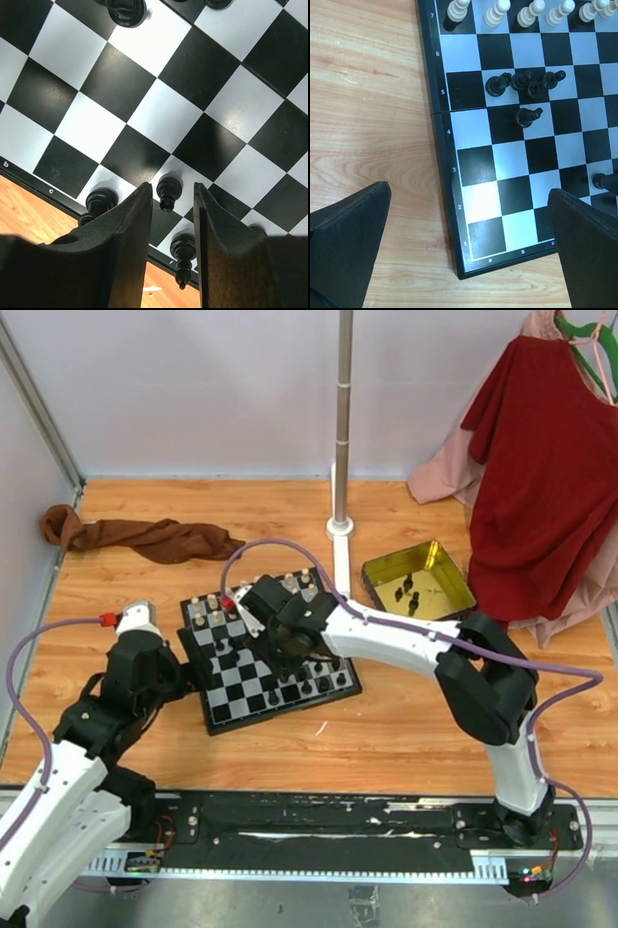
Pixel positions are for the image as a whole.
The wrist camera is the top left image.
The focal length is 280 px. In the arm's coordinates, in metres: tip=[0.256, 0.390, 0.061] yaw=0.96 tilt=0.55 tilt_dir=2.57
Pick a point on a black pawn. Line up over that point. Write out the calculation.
Black pawn: at (168, 191)
Going straight down, the gripper lands at: (174, 173)
Error right in the image ~ -0.003 m
Error up in the image ~ -0.011 m
Image right, in the arm's axes = (cos(yaw), sin(yaw)) = (cos(0.96), sin(0.96)) = (0.574, 0.819)
Image up, in the arm's axes = (-sin(yaw), cos(yaw)) = (-0.819, 0.574)
Move = error right * image right + error up * image up = -0.003 * (0.574, 0.819) + (-0.011) * (-0.819, 0.574) = (0.007, -0.009) m
New position = tip + move = (0.256, 0.390) + (0.007, -0.009) = (0.263, 0.381) m
Length of the move = sqrt(0.007**2 + (-0.009)**2) = 0.011 m
Lined up before the move (within 0.02 m)? 0.011 < 0.02, so yes
